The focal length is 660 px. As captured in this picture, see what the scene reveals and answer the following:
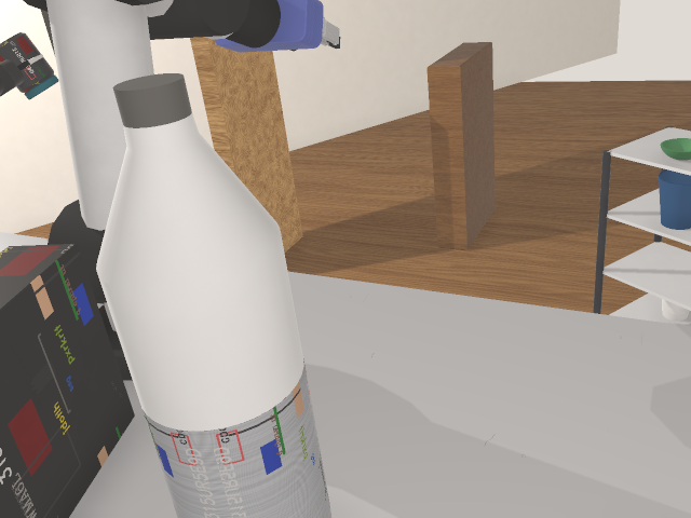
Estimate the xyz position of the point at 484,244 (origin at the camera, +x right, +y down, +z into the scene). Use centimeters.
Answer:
(53.0, -5.6, 253.5)

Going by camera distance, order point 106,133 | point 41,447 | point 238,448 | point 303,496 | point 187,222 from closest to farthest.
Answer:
point 187,222 → point 238,448 → point 303,496 → point 41,447 → point 106,133

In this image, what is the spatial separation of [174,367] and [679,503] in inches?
13.47

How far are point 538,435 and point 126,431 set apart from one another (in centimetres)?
33.7

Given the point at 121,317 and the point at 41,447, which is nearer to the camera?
the point at 121,317

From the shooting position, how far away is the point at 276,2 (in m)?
0.778

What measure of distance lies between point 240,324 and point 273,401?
0.050 meters

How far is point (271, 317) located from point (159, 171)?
0.084m

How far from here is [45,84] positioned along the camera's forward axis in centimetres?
128.5

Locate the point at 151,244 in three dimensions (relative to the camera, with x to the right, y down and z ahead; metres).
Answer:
(-0.082, -0.006, 0.282)

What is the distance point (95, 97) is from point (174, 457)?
346 millimetres

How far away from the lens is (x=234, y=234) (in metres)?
0.291

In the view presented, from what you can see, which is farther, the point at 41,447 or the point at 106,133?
the point at 106,133

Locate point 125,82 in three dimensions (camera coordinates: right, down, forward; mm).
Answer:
(-96, -77, 289)

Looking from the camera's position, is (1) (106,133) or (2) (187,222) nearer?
(2) (187,222)

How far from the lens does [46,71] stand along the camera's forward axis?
50.62 inches

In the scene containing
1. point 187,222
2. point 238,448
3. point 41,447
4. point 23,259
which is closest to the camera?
point 187,222

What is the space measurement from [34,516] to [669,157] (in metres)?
1.208

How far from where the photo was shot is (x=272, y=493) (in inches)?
13.50

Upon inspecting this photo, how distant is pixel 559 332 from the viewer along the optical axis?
614mm

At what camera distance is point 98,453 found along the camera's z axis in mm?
523

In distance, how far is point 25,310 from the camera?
0.444m

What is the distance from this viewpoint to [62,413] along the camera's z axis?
1.571ft
